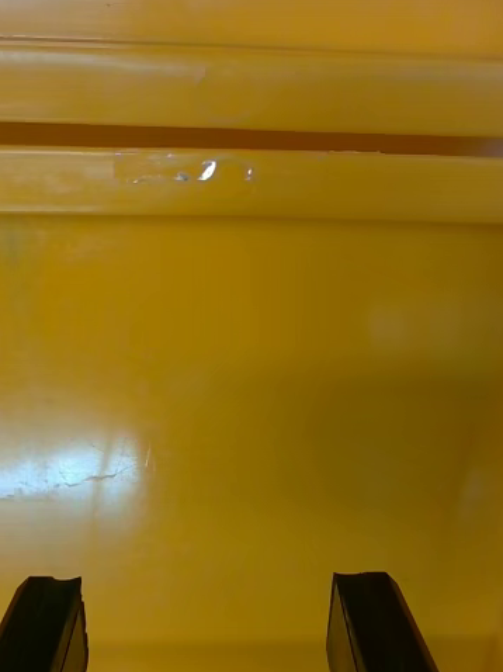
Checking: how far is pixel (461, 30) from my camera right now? 0.174 metres
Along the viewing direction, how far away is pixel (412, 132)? 0.122 metres
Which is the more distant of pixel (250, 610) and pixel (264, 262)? pixel (250, 610)
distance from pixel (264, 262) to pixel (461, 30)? 0.095 metres
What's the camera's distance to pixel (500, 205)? 0.131 metres
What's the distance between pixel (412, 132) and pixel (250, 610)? 0.233 metres
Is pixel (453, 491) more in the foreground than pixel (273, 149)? no
